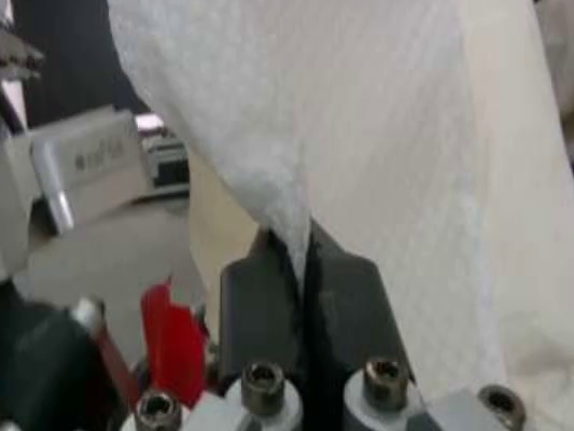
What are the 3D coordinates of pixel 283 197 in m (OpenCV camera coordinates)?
(-0.001, -0.003, 0.125)

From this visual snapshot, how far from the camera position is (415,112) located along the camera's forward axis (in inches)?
6.52

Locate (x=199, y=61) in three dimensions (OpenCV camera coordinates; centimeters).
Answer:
(-2.1, -2.7, 12.5)

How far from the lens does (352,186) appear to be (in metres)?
0.157

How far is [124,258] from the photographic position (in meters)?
2.036

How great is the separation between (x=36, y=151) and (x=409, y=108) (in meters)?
0.121

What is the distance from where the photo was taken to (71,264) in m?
2.046

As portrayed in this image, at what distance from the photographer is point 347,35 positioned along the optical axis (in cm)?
16.1

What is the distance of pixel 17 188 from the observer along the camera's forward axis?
6.32 inches

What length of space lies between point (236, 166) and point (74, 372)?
0.062 meters

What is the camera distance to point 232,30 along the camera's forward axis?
0.414 ft

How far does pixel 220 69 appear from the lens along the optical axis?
4.94 inches

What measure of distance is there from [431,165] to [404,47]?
0.029 metres

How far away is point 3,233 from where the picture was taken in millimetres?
147

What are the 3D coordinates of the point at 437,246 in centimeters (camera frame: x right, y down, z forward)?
(4.5, 0.7, 16.2)

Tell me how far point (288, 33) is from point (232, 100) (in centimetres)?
3.5
